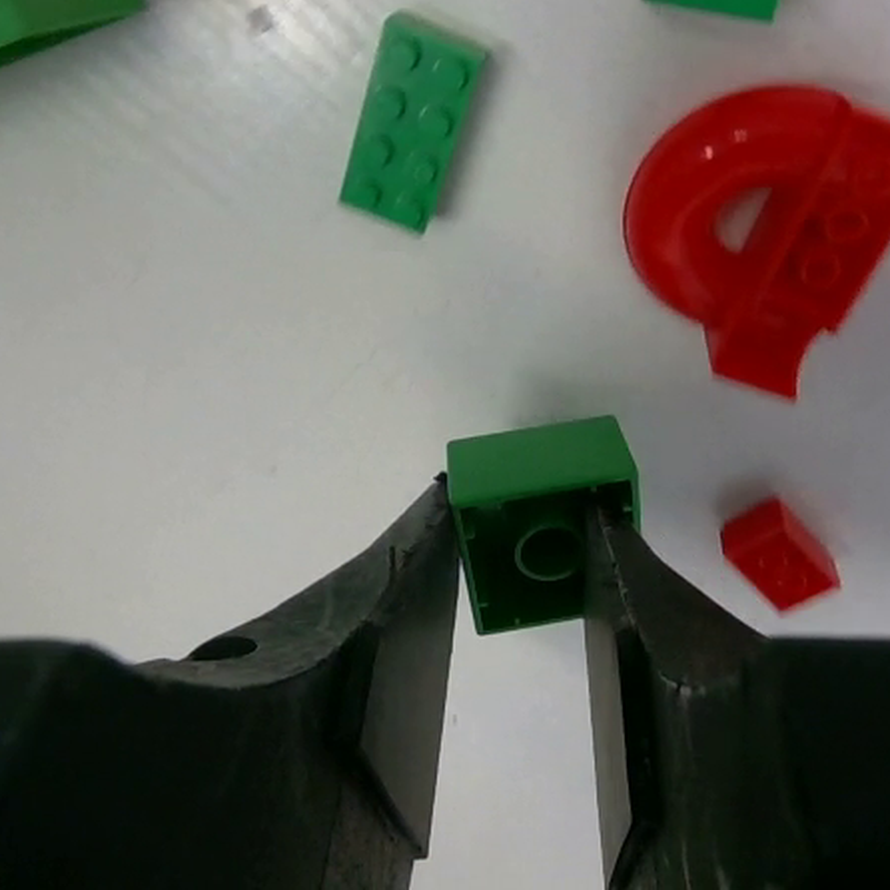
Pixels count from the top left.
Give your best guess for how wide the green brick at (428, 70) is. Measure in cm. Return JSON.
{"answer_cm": 1.6}
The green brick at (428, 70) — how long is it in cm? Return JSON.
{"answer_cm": 3.2}
